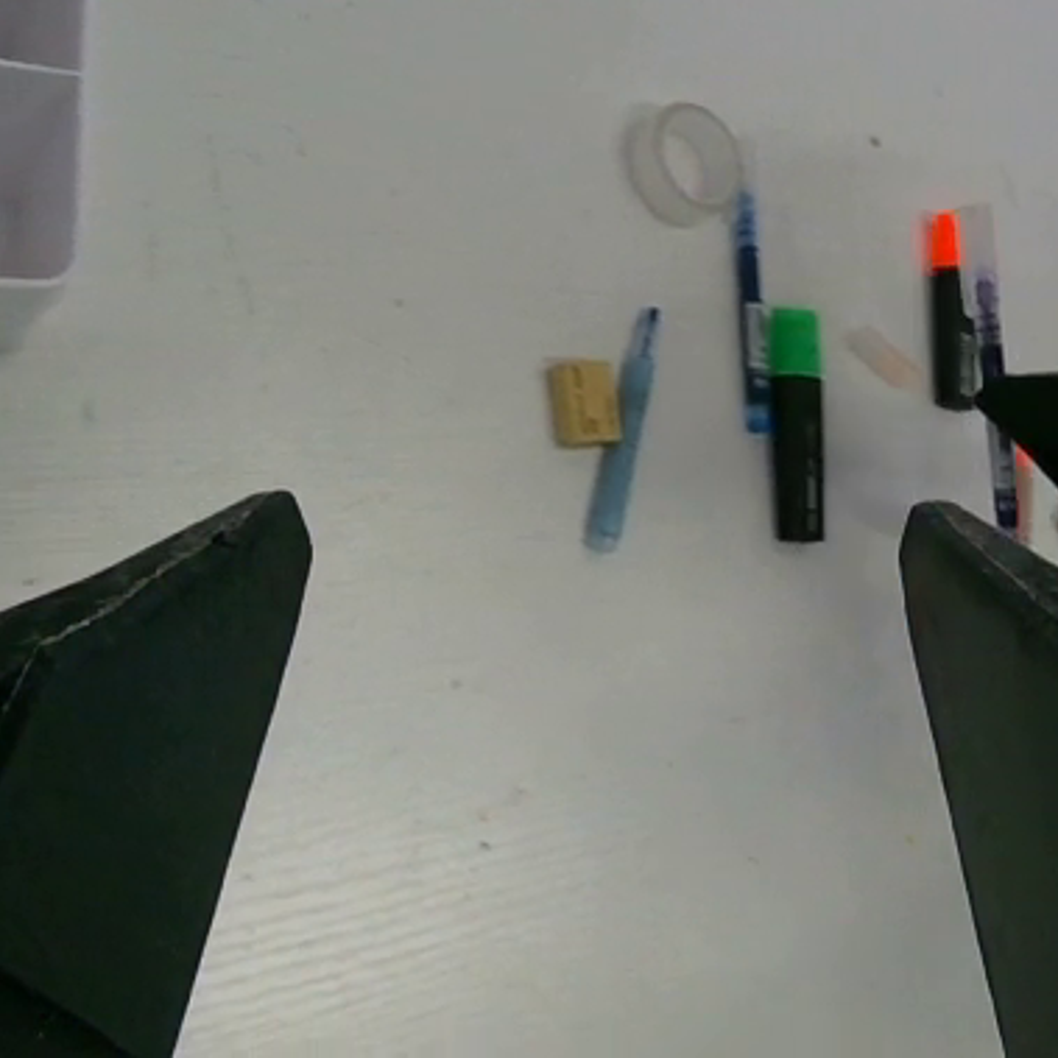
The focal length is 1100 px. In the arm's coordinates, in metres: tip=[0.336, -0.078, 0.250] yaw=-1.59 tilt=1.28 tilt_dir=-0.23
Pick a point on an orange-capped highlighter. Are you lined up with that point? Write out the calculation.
Orange-capped highlighter: pixel (953, 330)
Going straight down, the gripper lands at: (191, 655)
Error right in the image: about 0.348 m
Error up in the image: about 0.183 m
Image right, in the arm's axes = (cos(yaw), sin(yaw)) = (cos(-1.59), sin(-1.59)) = (-0.019, -1.000)
Image up, in the arm's axes = (-sin(yaw), cos(yaw)) = (1.000, -0.019)
Move = error right * image right + error up * image up = 0.348 * (-0.019, -1.000) + 0.183 * (1.000, -0.019) = (0.176, -0.351) m
Target = tip + move = (0.336, -0.078) + (0.176, -0.351) = (0.512, -0.429) m
Length of the move = sqrt(0.176^2 + (-0.351)^2) = 0.393 m
Lined up (within 0.02 m)? 0.393 >= 0.02, so no
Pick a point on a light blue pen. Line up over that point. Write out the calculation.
Light blue pen: pixel (612, 492)
Going straight down, the gripper lands at: (191, 655)
Error right in the image: about 0.147 m
Error up in the image: about 0.071 m
Image right, in the arm's axes = (cos(yaw), sin(yaw)) = (cos(-1.59), sin(-1.59)) = (-0.019, -1.000)
Image up, in the arm's axes = (-sin(yaw), cos(yaw)) = (1.000, -0.019)
Move = error right * image right + error up * image up = 0.147 * (-0.019, -1.000) + 0.071 * (1.000, -0.019) = (0.068, -0.148) m
Target = tip + move = (0.336, -0.078) + (0.068, -0.148) = (0.404, -0.226) m
Length of the move = sqrt(0.068^2 + (-0.148)^2) = 0.163 m
Lined up already (within 0.02 m)? 0.163 >= 0.02, so no
